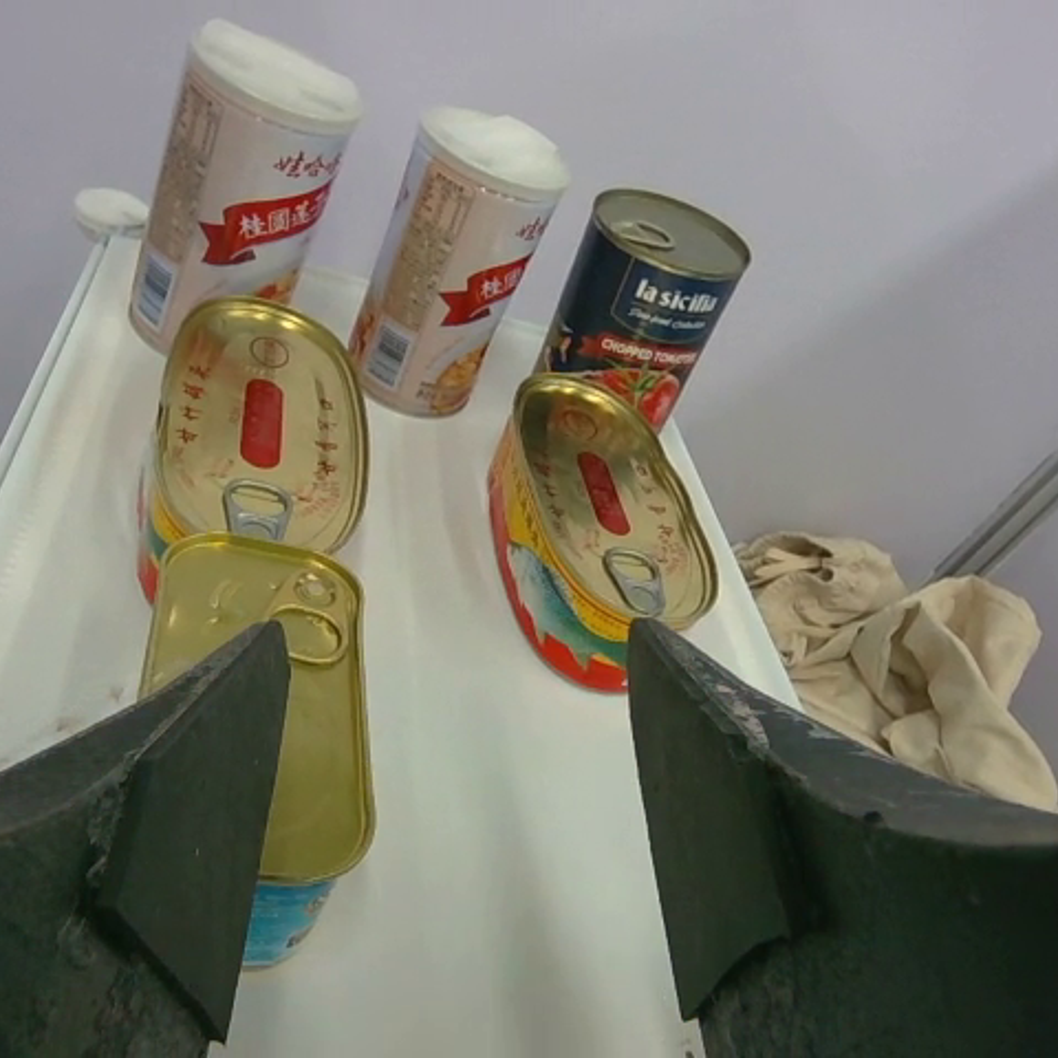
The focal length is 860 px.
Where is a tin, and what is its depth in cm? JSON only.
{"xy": [598, 538], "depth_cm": 31.9}
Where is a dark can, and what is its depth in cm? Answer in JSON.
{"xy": [657, 270], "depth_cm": 36.1}
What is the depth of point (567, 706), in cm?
30.5
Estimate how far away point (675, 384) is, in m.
0.405
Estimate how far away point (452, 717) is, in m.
0.284
